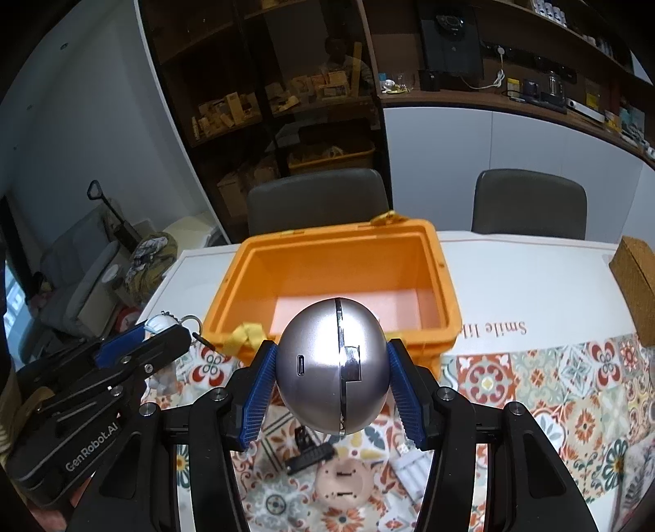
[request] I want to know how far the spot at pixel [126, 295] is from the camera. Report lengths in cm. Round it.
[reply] Approximately 140 cm
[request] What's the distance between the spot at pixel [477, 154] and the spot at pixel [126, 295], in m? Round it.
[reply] Approximately 2.21 m
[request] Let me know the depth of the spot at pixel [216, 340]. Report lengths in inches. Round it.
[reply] Approximately 10 in
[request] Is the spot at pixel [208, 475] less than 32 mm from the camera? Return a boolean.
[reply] False
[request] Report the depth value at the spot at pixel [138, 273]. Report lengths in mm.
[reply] Approximately 1097 mm
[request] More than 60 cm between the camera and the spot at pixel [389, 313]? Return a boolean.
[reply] False
